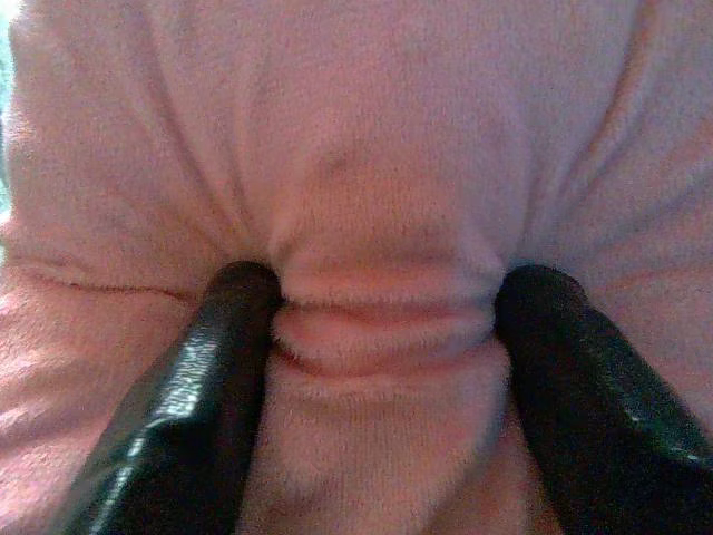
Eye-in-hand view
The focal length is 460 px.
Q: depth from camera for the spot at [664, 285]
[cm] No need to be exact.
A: around 9 centimetres
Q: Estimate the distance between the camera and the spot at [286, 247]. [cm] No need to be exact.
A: around 8 centimetres
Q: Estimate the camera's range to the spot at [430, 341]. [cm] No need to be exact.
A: around 7 centimetres
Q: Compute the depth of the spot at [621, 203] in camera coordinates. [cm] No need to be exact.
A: around 9 centimetres
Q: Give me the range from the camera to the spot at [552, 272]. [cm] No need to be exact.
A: around 9 centimetres
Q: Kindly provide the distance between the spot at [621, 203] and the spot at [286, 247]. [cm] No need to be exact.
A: around 6 centimetres
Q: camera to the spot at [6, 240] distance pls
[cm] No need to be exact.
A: around 9 centimetres
